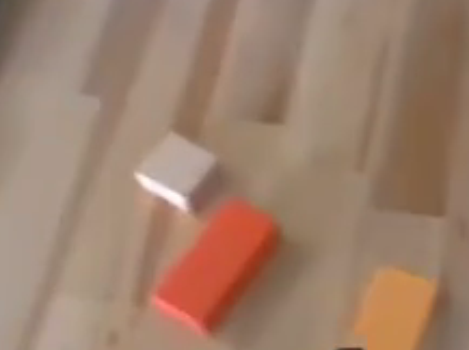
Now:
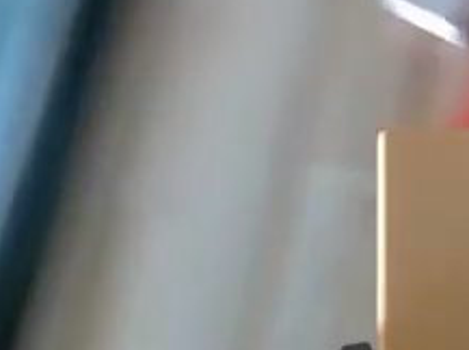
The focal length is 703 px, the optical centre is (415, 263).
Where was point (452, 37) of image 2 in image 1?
[183, 208]
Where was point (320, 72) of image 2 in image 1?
[74, 227]
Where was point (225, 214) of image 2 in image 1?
out of view
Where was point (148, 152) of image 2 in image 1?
out of view
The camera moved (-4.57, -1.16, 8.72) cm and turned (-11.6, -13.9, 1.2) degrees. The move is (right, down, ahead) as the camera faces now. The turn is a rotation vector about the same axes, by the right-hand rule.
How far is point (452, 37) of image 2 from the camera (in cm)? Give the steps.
Match in image 1: (183, 208)
Lens distortion: small
Corrected for the turn = (183, 208) rotated by (11.6, 13.9, -1.2) degrees = (354, 69)
Disparity in x = 354 - 452 = -98 px
Pixels from centre = 354 - 415 = -61 px
Depth = (focal length * move right - pixels from centre * move ahead) / disparity = (703 * (-4.57) - (-61) * 8.72) / (-98) = (-3212.71 - (-531.92)) / (-98) = -2680.79 / (-98) = 27.4 cm
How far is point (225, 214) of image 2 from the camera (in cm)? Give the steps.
Match in image 1: out of view, so can't triangulate
Depth ~ 27.2 cm
